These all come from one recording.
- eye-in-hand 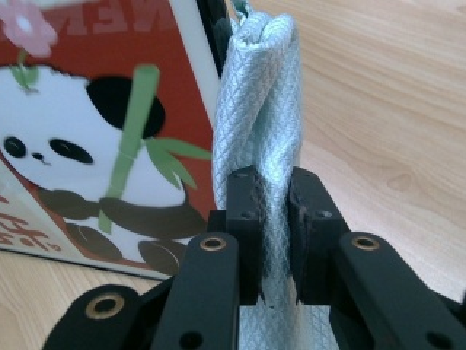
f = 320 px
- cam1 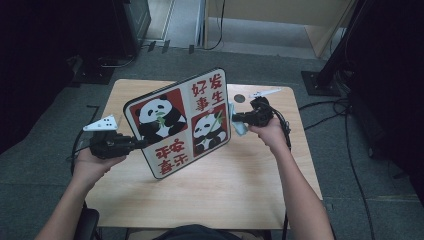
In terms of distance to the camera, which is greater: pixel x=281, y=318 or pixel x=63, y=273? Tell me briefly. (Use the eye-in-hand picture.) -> Looks like pixel x=63, y=273.
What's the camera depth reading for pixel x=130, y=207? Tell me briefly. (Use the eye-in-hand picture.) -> I'd estimate 17.2 centimetres.
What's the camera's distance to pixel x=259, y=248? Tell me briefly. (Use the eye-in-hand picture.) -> It's 7.8 centimetres away.
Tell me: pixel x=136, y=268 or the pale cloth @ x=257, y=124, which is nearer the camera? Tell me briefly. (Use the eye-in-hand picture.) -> The pale cloth @ x=257, y=124 is closest.
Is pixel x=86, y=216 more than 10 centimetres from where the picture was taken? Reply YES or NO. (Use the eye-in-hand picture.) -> YES
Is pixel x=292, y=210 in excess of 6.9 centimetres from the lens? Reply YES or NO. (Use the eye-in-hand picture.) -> YES
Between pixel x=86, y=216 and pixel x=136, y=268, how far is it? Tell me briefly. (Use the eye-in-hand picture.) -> Close to 5.9 centimetres.
